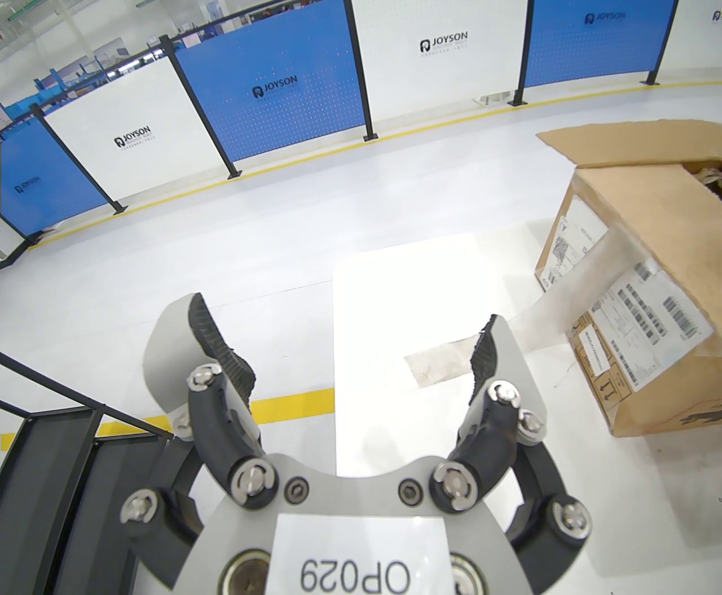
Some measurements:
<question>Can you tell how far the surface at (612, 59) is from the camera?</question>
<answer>About 216.3 centimeters.</answer>
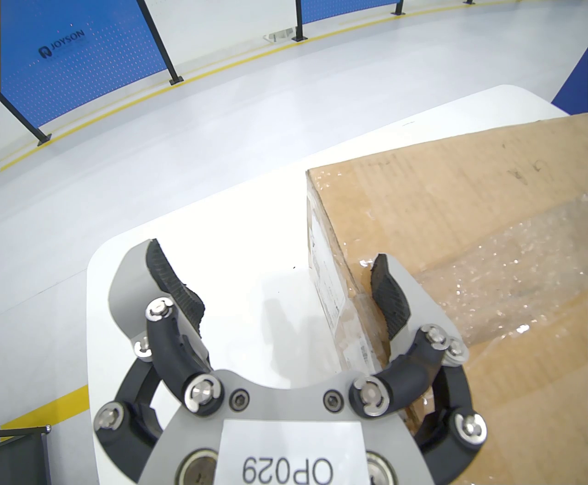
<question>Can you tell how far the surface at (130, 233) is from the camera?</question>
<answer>About 35.2 centimeters.</answer>
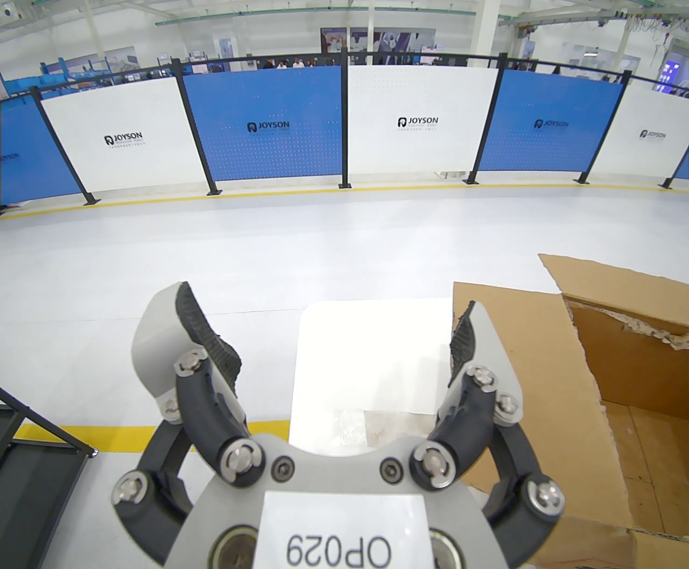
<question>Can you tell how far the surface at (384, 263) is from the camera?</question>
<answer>About 170.1 centimeters.</answer>
